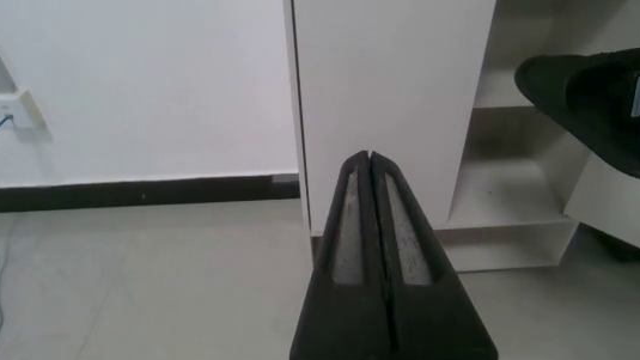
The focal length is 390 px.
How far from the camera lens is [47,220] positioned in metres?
0.78

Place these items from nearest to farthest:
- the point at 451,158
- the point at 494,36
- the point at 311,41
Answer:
the point at 311,41, the point at 451,158, the point at 494,36

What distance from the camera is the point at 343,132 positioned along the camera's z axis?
477mm

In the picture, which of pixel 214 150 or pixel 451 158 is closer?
pixel 451 158

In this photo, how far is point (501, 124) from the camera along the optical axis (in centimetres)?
71.1

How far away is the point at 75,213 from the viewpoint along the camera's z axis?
788 mm

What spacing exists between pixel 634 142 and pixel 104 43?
2.290ft

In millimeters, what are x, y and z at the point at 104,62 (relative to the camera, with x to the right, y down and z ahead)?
(-348, -190, 644)

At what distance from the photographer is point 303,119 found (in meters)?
0.46

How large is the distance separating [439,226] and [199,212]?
464 mm

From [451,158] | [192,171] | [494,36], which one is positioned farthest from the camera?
[192,171]

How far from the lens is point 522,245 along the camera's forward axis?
0.68 meters

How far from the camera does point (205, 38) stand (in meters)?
0.63

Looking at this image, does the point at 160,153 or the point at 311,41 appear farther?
the point at 160,153

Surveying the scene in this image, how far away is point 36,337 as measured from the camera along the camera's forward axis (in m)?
0.60

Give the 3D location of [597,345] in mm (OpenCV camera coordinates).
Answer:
(420, 250, 566)

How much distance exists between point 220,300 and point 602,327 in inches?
23.92

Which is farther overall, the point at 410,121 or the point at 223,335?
the point at 223,335

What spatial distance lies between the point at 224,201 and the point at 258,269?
18.3 cm

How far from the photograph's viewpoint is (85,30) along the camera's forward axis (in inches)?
24.24

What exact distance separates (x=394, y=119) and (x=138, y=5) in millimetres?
430

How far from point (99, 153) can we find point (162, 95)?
17.8 cm

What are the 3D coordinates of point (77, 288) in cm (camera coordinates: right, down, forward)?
(-40.5, 18.2, 66.4)
